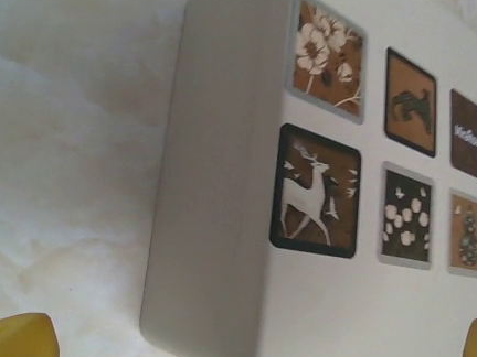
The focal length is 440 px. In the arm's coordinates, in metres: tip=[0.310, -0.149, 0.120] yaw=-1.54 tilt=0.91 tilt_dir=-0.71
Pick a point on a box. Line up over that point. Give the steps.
Box: at (242, 188)
Spot straight below the gripper: (84, 299)
Gap right in the picture ≈ 0.024 m
Gap up in the picture ≈ 0.040 m
Picture right, in the arm's axes = (cos(yaw), sin(yaw)) = (cos(-1.54), sin(-1.54)) = (0.031, -1.000)
Picture up, in the arm's axes = (-sin(yaw), cos(yaw)) = (1.000, 0.031)
Move = gap right × picture right + gap up × picture up = 0.024 × (0.031, -1.000) + 0.040 × (1.000, 0.031) = (0.041, -0.023) m
Target = tip + move = (0.310, -0.149) + (0.041, -0.023) = (0.351, -0.172) m
Distance to move = √(0.041² + (-0.023)²) = 0.047 m
Already lined up (within 0.02 m)? 0.047 ≥ 0.02, so no
